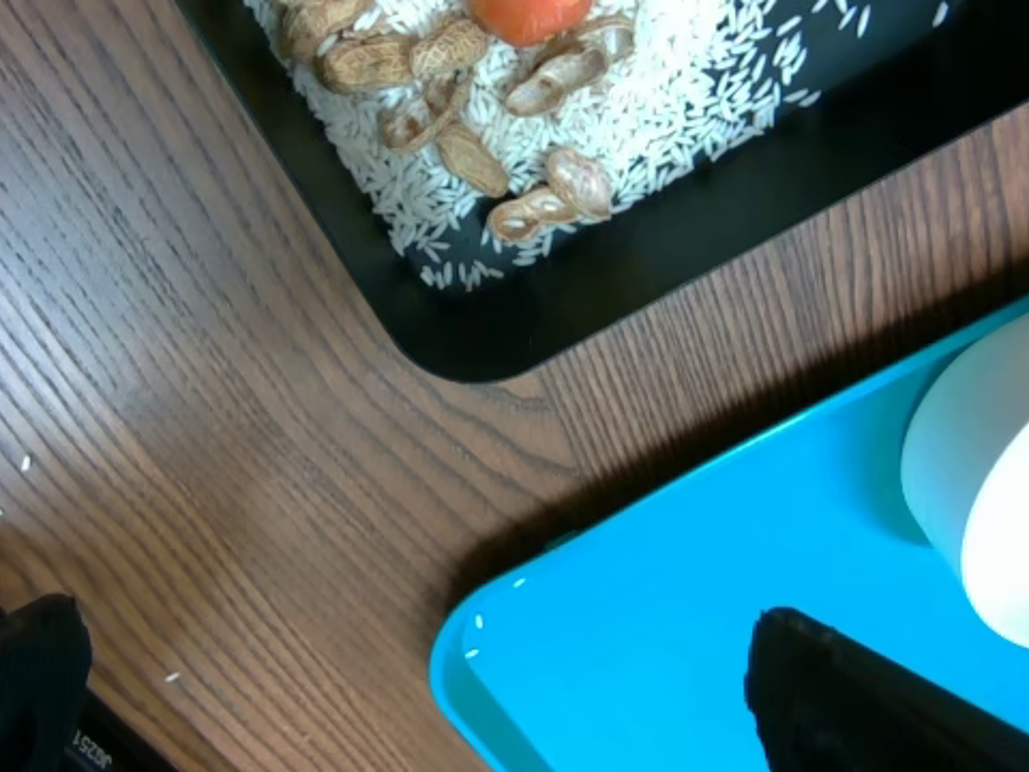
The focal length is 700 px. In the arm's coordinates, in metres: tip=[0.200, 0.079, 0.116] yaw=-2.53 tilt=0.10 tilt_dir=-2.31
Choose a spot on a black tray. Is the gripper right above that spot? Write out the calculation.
Black tray: at (916, 84)
Spot straight below the gripper: (380, 327)
Offset right in the picture ≈ 0.135 m
Offset up in the picture ≈ 0.069 m
Picture right, in the arm's axes = (cos(yaw), sin(yaw)) = (cos(-2.53), sin(-2.53)) = (-0.819, -0.574)
Picture up, in the arm's axes = (-sin(yaw), cos(yaw)) = (0.574, -0.819)
Move = offset right × picture right + offset up × picture up = 0.135 × (-0.819, -0.574) + 0.069 × (0.574, -0.819) = (-0.071, -0.134) m
Goal = tip + move = (0.200, 0.079) + (-0.071, -0.134) = (0.129, -0.055) m
Length of the move = √((-0.071)² + (-0.134)²) = 0.152 m
Lined up (within 0.02 m)? 0.152 ≥ 0.02, so no
